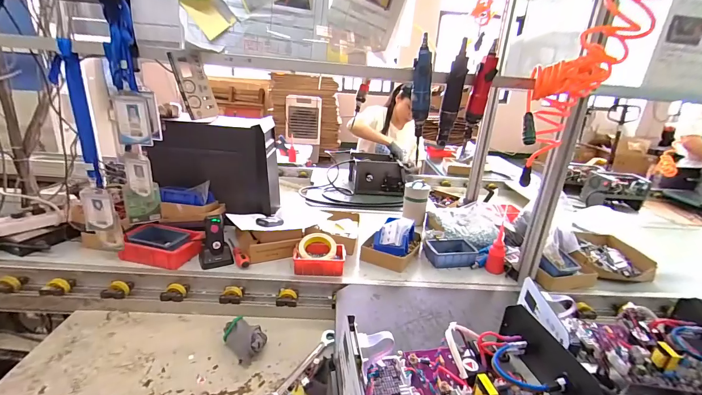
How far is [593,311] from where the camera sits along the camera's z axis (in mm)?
857

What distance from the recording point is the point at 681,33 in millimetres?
778

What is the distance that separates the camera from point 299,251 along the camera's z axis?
928mm

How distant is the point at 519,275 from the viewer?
3.111ft

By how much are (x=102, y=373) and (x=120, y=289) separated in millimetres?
217

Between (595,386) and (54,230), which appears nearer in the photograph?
(595,386)

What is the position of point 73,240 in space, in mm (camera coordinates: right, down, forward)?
(-805, 126, 935)

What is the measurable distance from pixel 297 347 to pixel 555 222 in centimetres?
91.3

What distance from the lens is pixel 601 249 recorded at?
3.641 feet

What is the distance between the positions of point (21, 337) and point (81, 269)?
0.228 meters

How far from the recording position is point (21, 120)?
3.329ft

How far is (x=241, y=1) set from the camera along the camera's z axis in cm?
66.7

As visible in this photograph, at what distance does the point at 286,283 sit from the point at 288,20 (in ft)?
2.164

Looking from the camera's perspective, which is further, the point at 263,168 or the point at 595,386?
the point at 263,168

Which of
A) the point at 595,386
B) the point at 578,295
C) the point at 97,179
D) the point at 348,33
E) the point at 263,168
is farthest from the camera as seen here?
the point at 263,168

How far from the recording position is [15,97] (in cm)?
98.8

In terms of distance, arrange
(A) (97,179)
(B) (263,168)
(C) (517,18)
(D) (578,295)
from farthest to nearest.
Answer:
(C) (517,18) → (B) (263,168) → (D) (578,295) → (A) (97,179)

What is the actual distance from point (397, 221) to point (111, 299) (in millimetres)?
826

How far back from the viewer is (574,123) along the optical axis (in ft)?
2.651

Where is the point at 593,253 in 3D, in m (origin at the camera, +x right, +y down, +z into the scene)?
(0.845, 0.194, 1.119)

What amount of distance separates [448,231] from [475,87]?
0.533 metres

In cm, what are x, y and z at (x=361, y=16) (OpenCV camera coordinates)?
(2.2, -38.8, 69.0)
